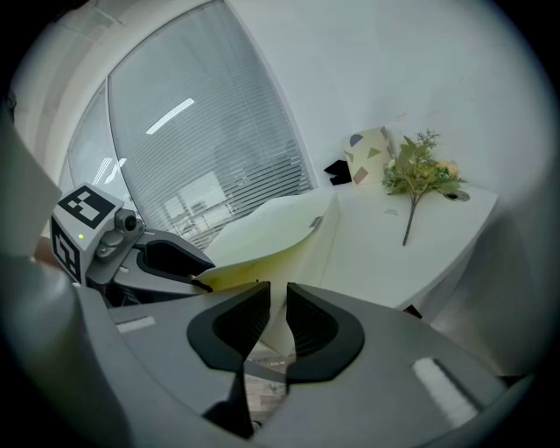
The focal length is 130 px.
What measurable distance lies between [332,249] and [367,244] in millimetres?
61

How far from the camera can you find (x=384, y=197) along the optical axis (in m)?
0.30

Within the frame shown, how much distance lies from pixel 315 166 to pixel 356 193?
29.2 cm

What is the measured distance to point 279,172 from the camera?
65.1cm

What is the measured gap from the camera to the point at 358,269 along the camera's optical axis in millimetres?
161

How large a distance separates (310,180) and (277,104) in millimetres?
420

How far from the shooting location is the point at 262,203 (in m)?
0.70

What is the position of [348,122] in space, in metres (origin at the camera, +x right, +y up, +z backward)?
(0.341, 0.490, -0.531)

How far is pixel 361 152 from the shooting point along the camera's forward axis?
1.270 ft

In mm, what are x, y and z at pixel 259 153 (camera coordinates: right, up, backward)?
(-106, 332, -610)

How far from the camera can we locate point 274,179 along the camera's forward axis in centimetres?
66.1

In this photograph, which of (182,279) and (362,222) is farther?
(362,222)

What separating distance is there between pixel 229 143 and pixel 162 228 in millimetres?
709

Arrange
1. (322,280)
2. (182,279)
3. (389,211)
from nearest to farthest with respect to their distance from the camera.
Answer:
(182,279) < (322,280) < (389,211)

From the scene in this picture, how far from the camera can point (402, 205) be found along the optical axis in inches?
9.17

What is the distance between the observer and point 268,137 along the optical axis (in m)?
0.58

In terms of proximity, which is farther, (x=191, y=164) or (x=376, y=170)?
(x=191, y=164)
